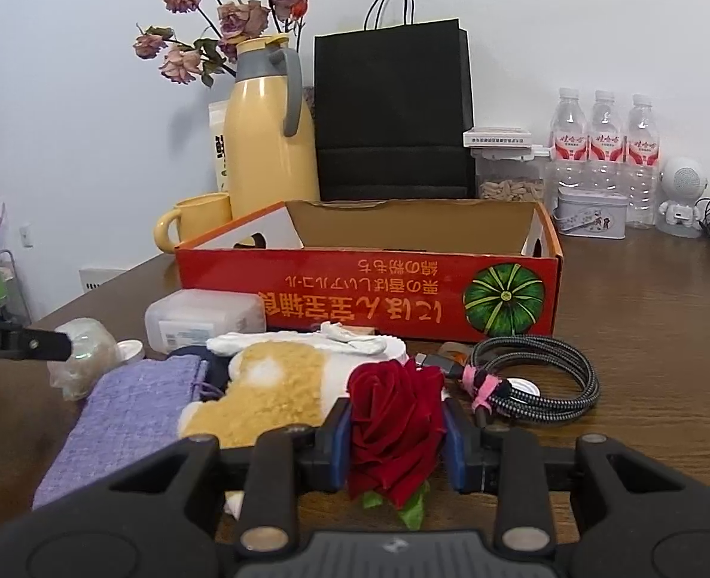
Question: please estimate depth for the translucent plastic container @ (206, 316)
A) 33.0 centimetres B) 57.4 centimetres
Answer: A

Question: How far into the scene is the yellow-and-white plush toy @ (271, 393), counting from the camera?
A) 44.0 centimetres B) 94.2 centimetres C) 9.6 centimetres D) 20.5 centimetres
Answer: D

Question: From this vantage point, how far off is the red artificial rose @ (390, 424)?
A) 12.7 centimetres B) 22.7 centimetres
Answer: A

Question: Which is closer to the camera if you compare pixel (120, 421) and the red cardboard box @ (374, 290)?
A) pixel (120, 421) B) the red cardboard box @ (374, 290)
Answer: A

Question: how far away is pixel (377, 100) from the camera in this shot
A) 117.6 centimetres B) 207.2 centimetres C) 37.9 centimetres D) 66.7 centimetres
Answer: D

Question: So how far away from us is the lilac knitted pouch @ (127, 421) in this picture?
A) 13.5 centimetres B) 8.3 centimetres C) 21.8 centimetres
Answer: C

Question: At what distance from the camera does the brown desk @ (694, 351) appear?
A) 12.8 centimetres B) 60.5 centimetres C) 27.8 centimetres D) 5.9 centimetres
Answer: C

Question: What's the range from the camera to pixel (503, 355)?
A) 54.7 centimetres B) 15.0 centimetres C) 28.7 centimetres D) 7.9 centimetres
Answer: C

